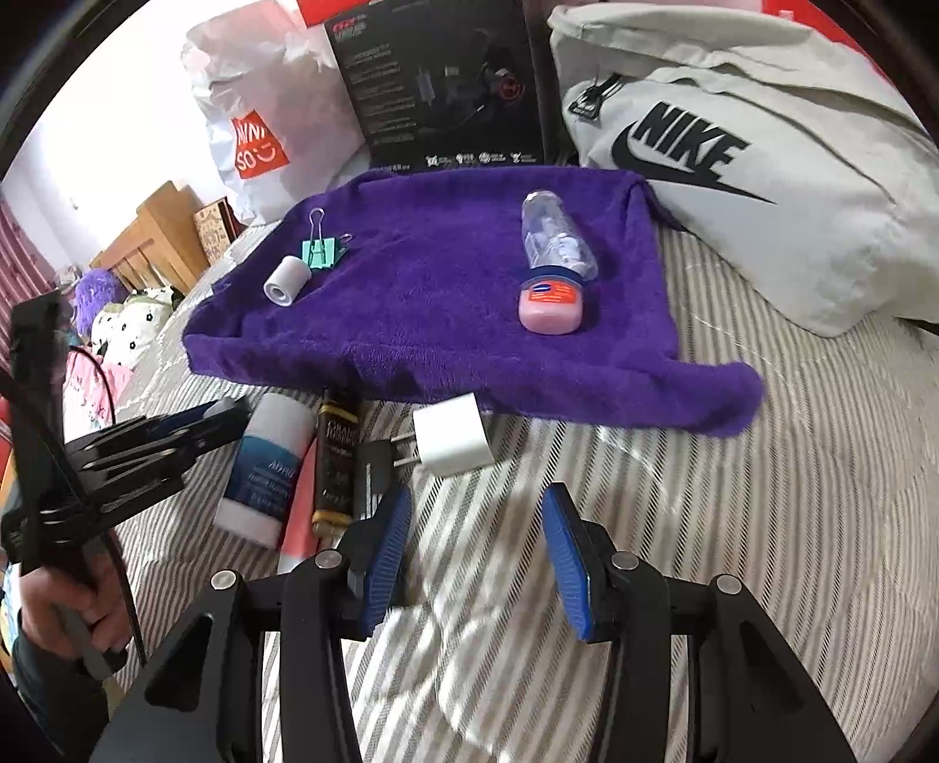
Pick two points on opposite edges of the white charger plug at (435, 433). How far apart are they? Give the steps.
Actual size ≈ 3.2 cm
Edges: (427, 406), (448, 476)
Size in the image = sqrt((448 - 427)^2 + (476 - 406)^2) = 73 px
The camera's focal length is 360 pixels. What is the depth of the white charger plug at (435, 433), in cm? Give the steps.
Depth = focal length * actual size / size in the image = 360 * 3.2 / 73 = 15.8 cm
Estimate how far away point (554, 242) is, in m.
0.191
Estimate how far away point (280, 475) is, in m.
0.155
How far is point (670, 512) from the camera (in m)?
0.133
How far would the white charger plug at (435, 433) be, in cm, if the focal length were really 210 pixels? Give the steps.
Depth = focal length * actual size / size in the image = 210 * 3.2 / 73 = 9.2 cm
